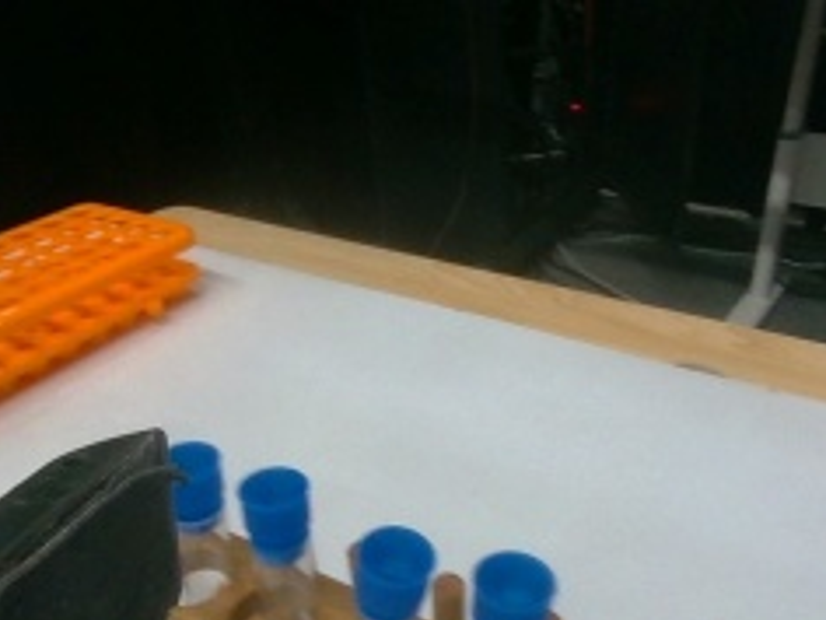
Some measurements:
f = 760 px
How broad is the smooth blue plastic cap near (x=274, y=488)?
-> 1.4 cm
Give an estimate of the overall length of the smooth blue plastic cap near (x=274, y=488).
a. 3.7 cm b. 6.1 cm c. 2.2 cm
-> c
